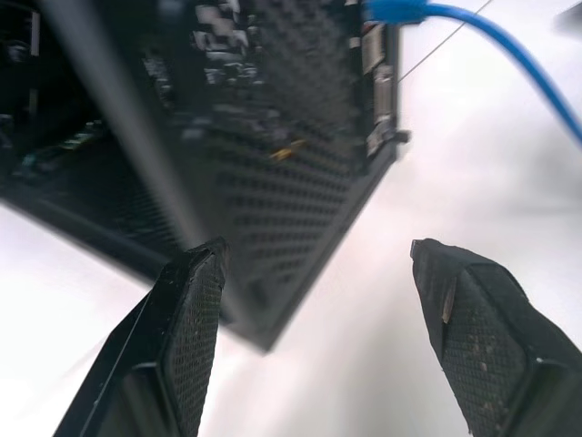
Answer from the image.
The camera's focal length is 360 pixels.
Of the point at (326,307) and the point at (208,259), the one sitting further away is the point at (326,307).
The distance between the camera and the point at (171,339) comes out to 62 mm.
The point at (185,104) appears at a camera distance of 107 mm.
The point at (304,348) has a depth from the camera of 190 mm.
